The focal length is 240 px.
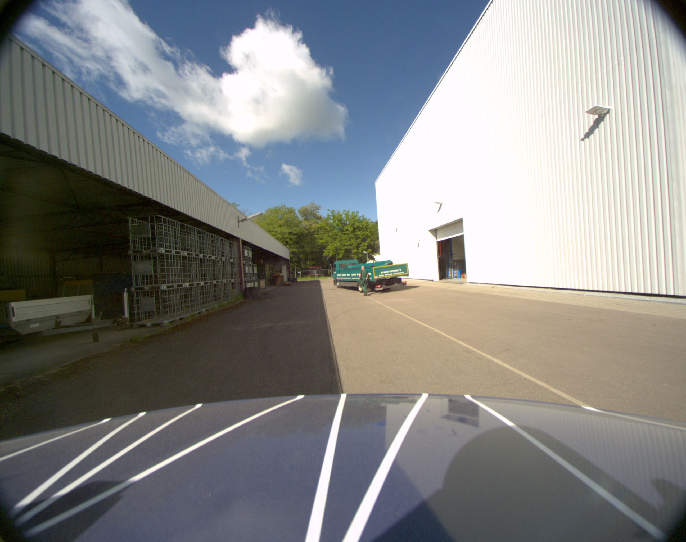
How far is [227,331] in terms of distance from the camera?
743 cm

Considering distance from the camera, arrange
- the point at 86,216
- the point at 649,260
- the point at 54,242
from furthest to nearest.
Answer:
1. the point at 54,242
2. the point at 86,216
3. the point at 649,260

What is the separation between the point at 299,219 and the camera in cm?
6177

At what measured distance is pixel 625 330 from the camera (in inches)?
197

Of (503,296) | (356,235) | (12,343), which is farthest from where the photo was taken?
(356,235)

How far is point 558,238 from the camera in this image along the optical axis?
375 inches

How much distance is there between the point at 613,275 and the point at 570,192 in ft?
10.8

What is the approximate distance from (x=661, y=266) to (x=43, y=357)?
15798mm

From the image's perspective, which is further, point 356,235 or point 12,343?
point 356,235

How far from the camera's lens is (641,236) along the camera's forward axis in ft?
23.3

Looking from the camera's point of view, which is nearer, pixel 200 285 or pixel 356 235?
pixel 200 285

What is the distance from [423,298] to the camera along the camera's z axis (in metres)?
12.1

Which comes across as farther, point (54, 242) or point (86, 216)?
point (54, 242)

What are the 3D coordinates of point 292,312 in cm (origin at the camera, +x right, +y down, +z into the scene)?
(-221, 163, 1017)

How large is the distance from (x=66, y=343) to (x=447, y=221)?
19418 millimetres

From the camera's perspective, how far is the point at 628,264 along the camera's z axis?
741 cm

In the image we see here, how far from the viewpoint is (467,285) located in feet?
50.1

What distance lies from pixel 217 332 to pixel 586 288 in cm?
1267

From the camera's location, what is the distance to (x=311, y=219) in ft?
195

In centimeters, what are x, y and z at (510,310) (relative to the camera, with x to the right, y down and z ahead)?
(538, 120, 782)

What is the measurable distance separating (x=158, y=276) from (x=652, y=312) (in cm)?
1445

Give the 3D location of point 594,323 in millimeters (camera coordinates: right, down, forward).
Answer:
(5939, 1175, 5727)

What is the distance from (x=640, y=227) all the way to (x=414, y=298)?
25.8 feet
